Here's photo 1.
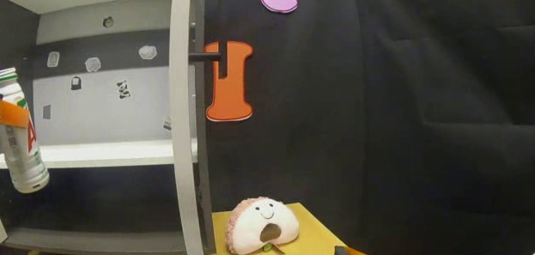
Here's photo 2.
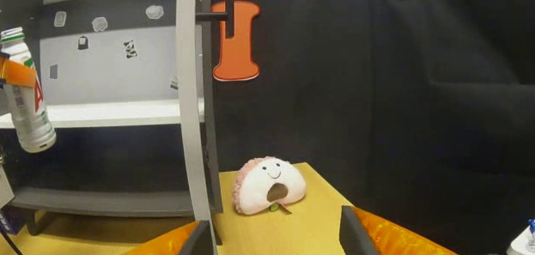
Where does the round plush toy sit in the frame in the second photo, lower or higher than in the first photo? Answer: Higher.
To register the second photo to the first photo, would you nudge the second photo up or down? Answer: Down.
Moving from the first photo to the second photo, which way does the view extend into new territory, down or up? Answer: Down.
